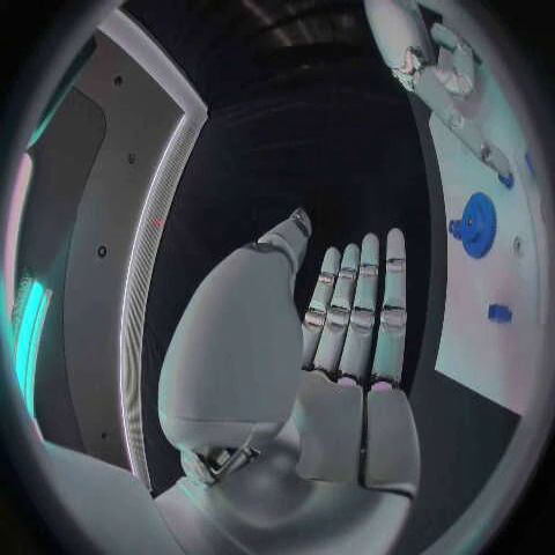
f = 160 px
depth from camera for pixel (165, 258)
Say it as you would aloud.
ninety-six centimetres
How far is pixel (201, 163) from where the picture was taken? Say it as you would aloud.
ninety-nine centimetres
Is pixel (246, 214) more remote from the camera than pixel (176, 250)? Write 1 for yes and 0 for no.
0
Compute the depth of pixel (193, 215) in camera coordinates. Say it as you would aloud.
eighty-eight centimetres
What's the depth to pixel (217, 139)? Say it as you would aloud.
ninety-eight centimetres
